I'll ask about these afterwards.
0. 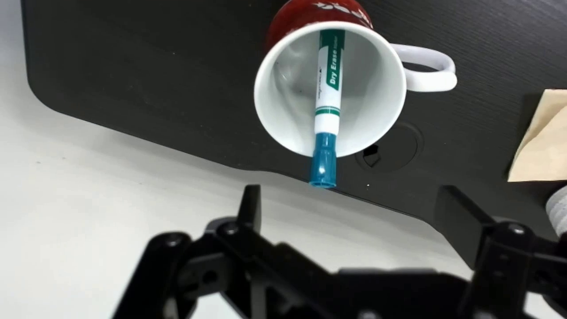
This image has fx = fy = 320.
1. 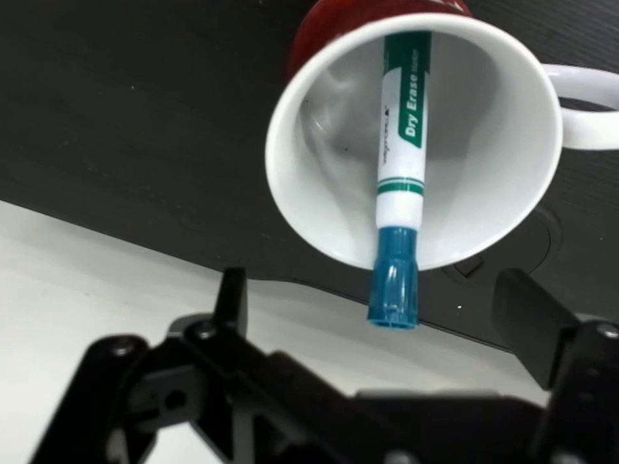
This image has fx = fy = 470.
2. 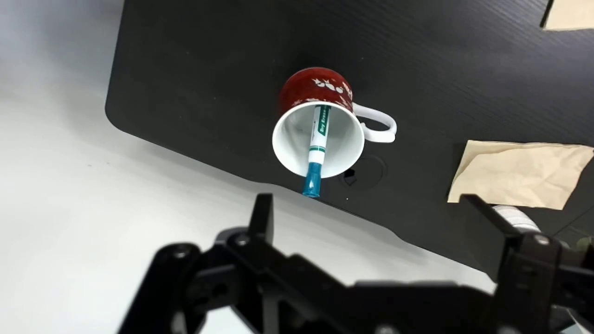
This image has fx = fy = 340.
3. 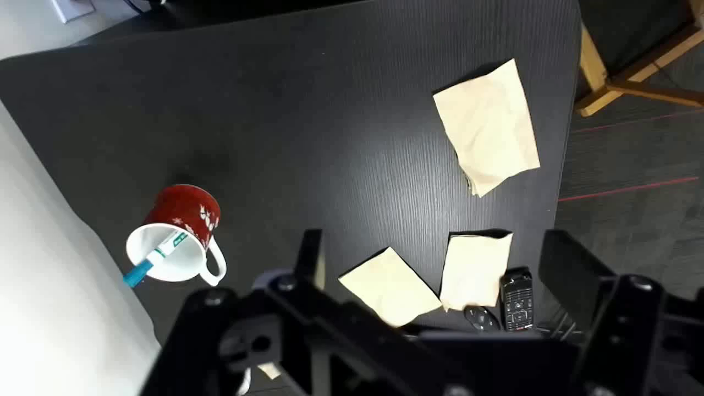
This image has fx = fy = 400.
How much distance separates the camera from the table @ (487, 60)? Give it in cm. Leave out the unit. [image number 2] 39.1
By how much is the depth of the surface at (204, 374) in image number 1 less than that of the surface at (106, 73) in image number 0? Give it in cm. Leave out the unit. 18.6
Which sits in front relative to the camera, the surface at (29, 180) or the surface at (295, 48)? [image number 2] surface at (295, 48)
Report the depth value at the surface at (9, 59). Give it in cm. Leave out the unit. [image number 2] 42.9
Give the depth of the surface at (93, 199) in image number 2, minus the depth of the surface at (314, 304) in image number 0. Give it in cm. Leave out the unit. 46.9
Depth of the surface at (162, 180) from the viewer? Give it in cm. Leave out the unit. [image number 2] 53.6
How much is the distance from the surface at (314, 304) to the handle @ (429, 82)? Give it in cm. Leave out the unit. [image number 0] 17.9
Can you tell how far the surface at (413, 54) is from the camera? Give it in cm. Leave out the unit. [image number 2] 38.8
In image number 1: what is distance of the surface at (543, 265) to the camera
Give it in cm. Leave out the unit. 30.6
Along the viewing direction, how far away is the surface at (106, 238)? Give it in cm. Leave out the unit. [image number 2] 58.7
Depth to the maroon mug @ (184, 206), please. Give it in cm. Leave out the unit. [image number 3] 51.9
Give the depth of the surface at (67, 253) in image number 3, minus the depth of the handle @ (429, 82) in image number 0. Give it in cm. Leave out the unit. 46.5
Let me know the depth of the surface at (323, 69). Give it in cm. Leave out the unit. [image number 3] 48.2
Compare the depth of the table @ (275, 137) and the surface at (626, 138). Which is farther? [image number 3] surface at (626, 138)
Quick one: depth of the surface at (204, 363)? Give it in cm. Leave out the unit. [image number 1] 10.4
